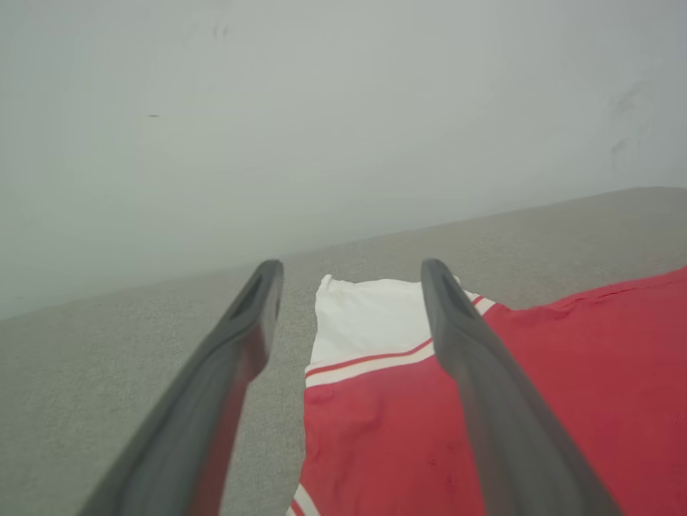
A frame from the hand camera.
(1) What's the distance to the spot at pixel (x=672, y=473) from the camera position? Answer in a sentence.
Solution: The estimated depth of the spot at pixel (x=672, y=473) from the camera is 7.2in.
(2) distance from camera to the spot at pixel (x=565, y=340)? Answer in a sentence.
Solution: From the look of it, the spot at pixel (x=565, y=340) is 10.4in from the camera.
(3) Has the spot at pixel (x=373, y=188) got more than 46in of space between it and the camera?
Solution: No
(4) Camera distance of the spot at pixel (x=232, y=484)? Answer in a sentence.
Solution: The z-distance from the camera to the spot at pixel (x=232, y=484) is 8.1in.
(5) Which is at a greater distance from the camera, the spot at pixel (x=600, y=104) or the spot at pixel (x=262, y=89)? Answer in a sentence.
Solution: Ranking the spot at pixel (x=600, y=104) and the spot at pixel (x=262, y=89) by depth, the farther comes out as the spot at pixel (x=600, y=104).
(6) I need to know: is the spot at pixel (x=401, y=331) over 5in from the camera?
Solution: Yes
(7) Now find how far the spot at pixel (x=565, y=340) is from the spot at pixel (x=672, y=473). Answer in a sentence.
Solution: A string stretched from the spot at pixel (x=672, y=473) to the spot at pixel (x=565, y=340) would measure 4.0in.
